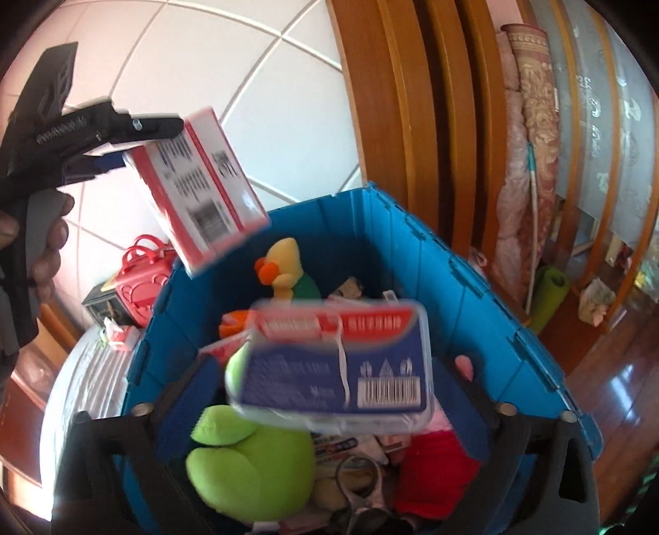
Estimate the real-world distance between the surface at 388,469 and the green frog plush at 251,457. Measure in millimetres. Number only.
Answer:
152
Which is the closer of the two, the green frog plush at 251,457 or the surface at 199,396?
Answer:
surface at 199,396
Distance between the surface at 382,191 and the surface at 461,86 please
Measure in millimetres. Number only.
Answer:
443
what's the real distance the surface at 249,145 to the surface at 374,161
Measure in millimetres. Number only.
Answer:
354
What is the Euclidean distance between the surface at 515,370 and the surface at 199,396, in millimetres? Number only.
Answer:
237
